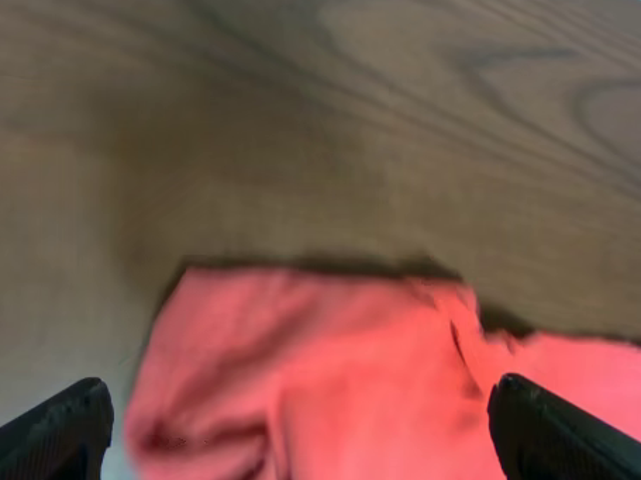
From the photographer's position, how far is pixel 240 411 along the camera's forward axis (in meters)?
0.223

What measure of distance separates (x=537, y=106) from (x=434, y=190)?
0.104 metres

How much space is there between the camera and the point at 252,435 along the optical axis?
0.224m

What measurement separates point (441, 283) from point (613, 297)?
0.137 m

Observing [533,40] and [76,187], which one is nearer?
[76,187]

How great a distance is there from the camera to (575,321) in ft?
0.993

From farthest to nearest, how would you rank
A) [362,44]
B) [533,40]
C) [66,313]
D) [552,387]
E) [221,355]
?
[533,40] → [552,387] → [362,44] → [221,355] → [66,313]

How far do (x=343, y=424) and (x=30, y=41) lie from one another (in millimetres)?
243

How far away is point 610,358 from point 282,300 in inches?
9.07

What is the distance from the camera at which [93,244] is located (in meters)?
0.208

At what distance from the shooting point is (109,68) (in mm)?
218

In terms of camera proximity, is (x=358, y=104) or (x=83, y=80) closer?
(x=83, y=80)

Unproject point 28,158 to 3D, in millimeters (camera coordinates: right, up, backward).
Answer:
(-133, 37, -202)

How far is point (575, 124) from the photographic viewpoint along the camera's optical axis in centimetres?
32.0

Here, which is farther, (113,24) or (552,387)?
(552,387)

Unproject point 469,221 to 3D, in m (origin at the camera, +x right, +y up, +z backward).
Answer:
(0.090, 0.011, -0.282)

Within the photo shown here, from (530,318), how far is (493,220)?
0.216ft

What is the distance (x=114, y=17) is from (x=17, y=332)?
0.157 meters

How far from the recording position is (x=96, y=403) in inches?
3.45

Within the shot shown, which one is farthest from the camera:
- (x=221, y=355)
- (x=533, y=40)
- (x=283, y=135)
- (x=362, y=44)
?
(x=533, y=40)

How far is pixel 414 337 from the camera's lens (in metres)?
0.259

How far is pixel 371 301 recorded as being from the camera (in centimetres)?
25.3

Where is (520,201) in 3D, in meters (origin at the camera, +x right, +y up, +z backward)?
(0.127, 0.024, -0.297)
